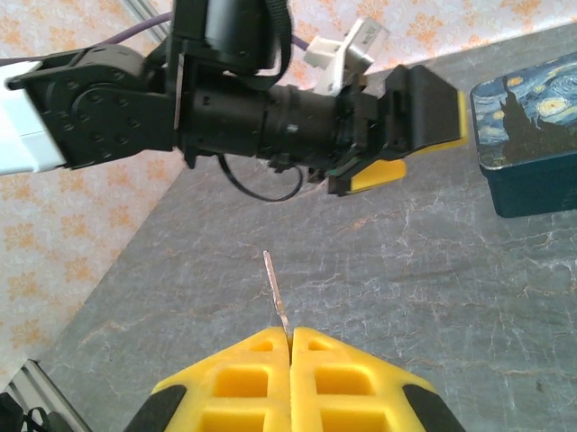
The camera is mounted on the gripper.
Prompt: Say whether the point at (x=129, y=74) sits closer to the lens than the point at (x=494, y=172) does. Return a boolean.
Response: True

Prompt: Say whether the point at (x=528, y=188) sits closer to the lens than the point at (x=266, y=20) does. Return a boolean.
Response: False

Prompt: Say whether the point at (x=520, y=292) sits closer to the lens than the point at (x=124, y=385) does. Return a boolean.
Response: True

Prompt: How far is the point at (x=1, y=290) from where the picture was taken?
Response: 64.4 centimeters.

